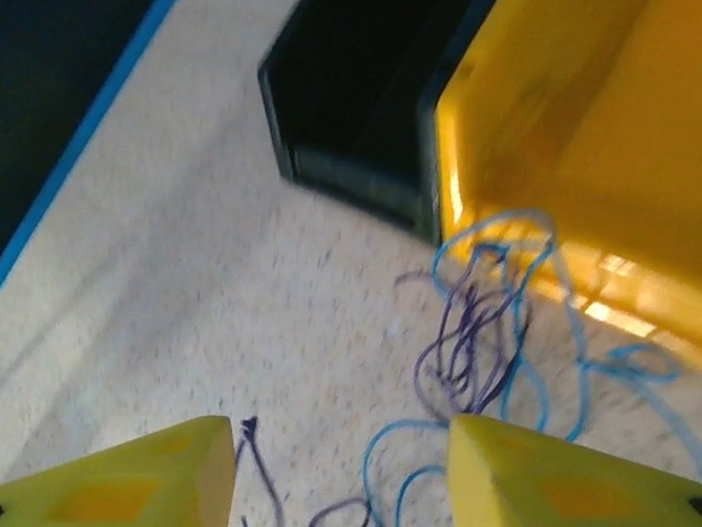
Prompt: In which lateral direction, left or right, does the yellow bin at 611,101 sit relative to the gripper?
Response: right

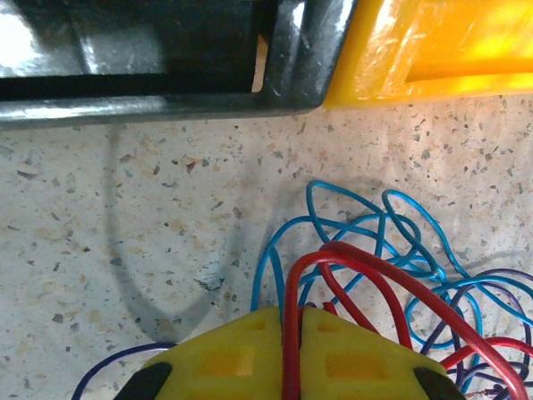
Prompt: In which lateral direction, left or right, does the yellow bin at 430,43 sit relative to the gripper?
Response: right

